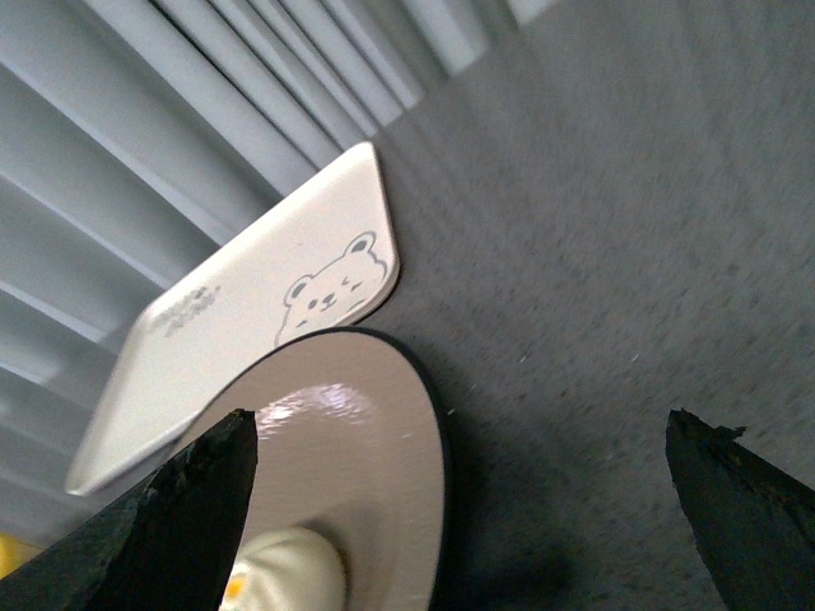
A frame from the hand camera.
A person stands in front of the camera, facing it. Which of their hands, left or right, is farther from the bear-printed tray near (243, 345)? left
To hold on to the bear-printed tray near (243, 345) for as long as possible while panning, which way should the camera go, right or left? left
